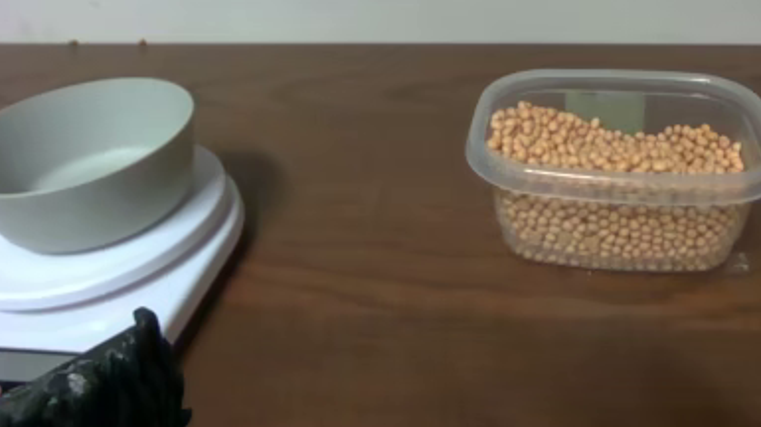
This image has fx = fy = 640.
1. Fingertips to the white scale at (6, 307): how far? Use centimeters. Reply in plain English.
It measures 31.0 centimeters.
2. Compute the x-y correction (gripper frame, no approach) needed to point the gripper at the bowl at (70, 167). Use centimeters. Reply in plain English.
It's 24.3 centimeters left and 9.7 centimeters down.
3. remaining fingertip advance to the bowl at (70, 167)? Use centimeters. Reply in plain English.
Still 26.3 centimeters.
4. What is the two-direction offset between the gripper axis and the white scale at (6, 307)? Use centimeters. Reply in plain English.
It's 22.7 centimeters left and 12.6 centimeters down.
